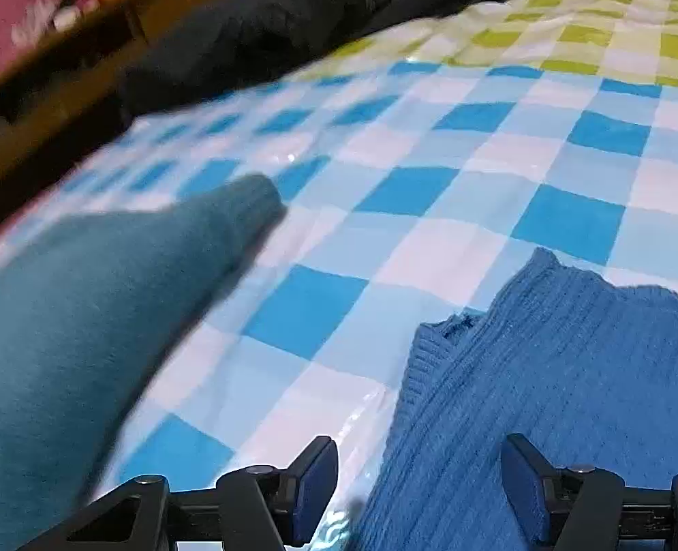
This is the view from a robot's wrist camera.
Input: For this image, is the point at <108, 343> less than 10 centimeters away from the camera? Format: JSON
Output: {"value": false}
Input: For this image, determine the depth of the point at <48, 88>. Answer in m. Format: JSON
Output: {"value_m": 0.917}
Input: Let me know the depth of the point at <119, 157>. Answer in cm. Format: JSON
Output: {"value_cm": 63.9}
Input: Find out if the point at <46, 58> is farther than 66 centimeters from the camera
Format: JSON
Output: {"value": true}
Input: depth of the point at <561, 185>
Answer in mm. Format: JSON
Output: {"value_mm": 272}
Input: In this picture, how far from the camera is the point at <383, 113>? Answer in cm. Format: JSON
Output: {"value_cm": 40.6}
